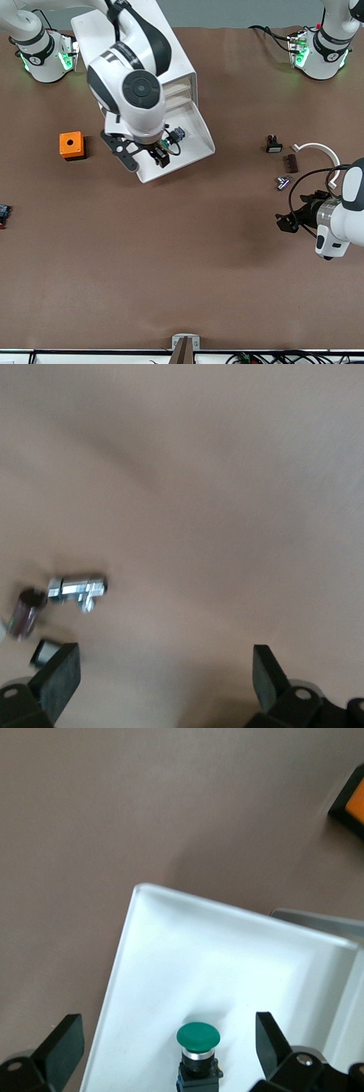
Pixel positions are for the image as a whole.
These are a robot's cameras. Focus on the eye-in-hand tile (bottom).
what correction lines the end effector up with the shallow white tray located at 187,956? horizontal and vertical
right: 1.1 cm and up: 0.4 cm
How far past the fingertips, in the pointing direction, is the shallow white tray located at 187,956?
about 11.2 cm
